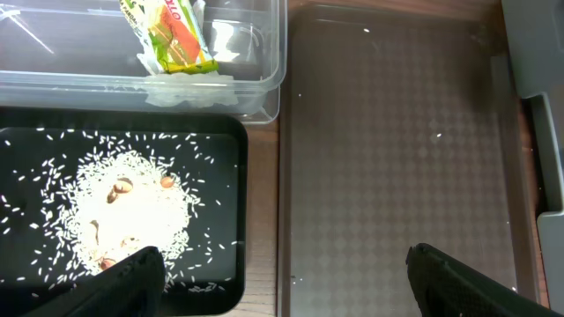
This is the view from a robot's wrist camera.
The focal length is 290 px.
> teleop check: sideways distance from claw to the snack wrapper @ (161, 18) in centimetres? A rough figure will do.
11 left
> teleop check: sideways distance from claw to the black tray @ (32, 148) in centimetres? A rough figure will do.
26 left
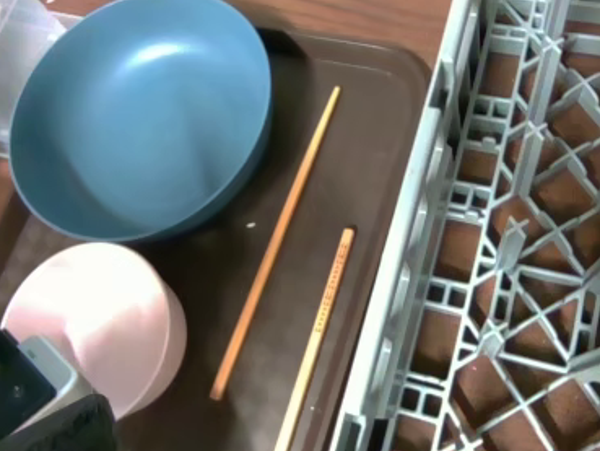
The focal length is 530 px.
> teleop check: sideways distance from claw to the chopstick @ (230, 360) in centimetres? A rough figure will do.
9 left
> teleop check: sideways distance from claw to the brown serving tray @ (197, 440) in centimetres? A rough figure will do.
11 left
